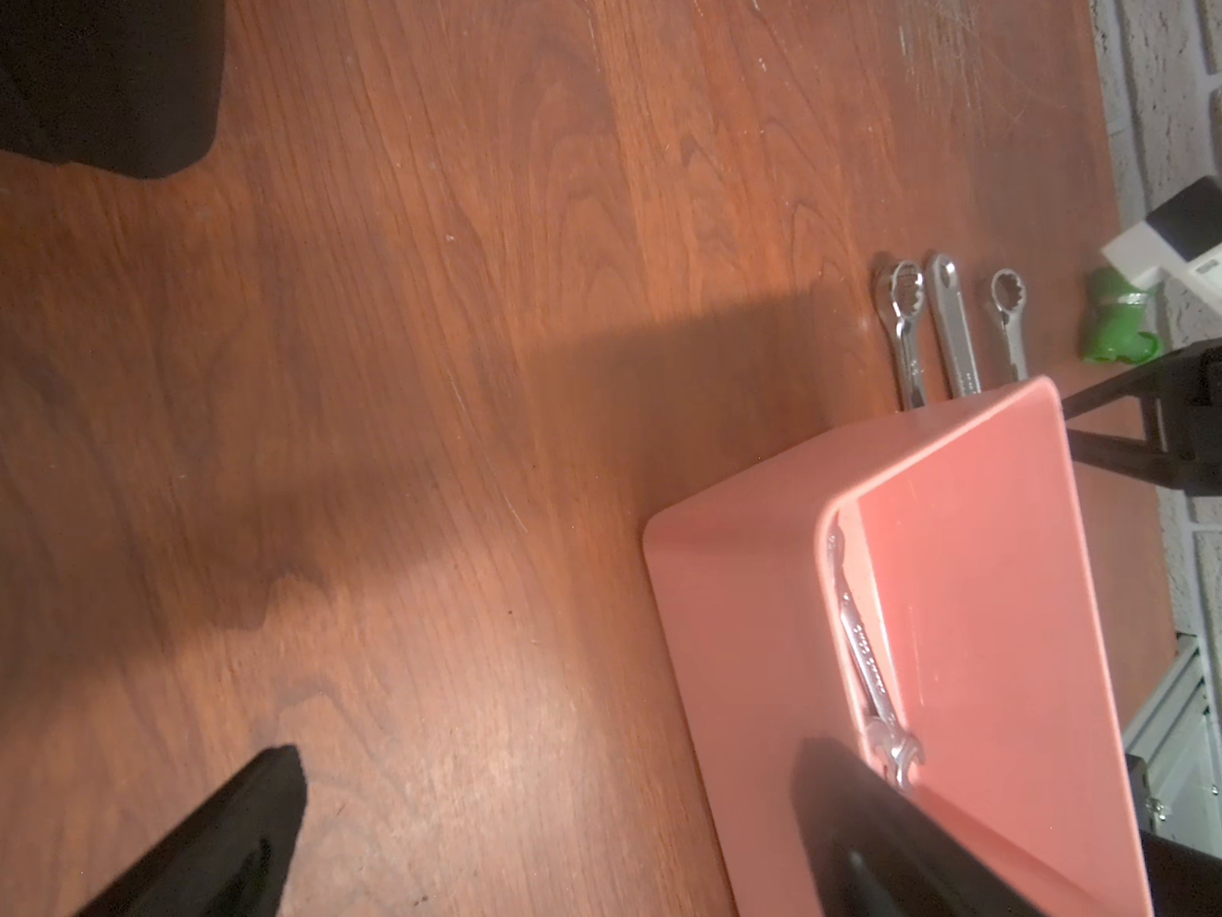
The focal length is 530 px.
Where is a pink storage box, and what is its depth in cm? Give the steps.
Position in the image: (944, 483)
Edges: (689, 720), (1101, 645)
Apparent size = sqrt((1101 - 689)**2 + (720 - 645)**2) = 419 px
Physical size ~ 17.1 cm
Distance from the camera = focal length * physical size / apparent size = 530 * 17.1 / 419 = 21.6 cm
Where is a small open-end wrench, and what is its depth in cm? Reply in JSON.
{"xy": [902, 281], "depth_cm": 29.9}
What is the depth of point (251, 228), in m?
0.15
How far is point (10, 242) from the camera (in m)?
0.12
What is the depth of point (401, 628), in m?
0.16
